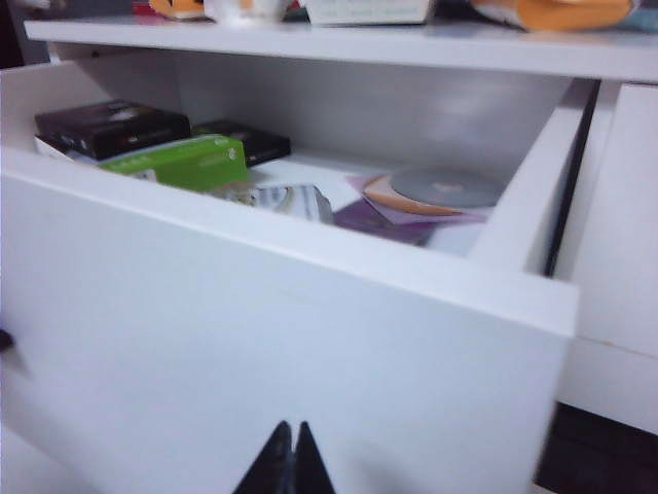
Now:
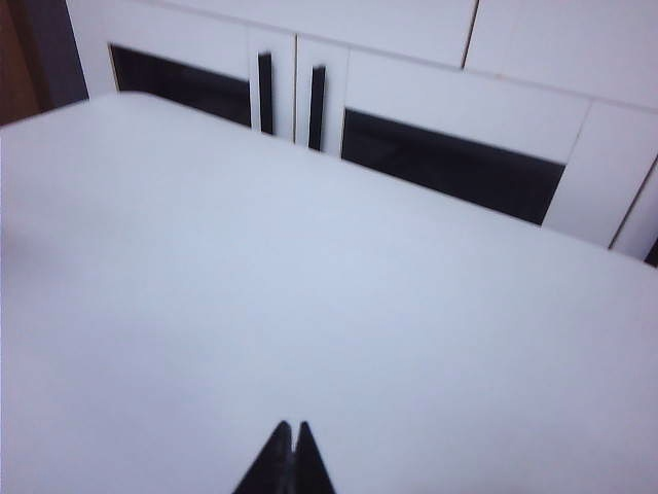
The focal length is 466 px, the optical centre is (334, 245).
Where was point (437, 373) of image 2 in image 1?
out of view
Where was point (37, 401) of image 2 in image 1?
out of view
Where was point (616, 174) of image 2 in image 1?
out of view
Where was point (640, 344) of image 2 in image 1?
out of view
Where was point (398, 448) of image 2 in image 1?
out of view
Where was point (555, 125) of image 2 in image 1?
out of view
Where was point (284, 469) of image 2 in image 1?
on the gripper
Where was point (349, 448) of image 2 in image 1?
out of view
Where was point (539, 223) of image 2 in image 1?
out of view
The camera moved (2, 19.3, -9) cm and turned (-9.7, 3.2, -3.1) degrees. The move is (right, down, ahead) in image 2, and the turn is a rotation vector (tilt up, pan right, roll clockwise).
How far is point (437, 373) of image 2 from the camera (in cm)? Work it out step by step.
Same point in image 1: out of view, so can't triangulate
Depth ≈ 31.6 cm
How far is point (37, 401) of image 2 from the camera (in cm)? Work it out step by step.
Same point in image 1: out of view, so can't triangulate
Depth ≈ 27.6 cm
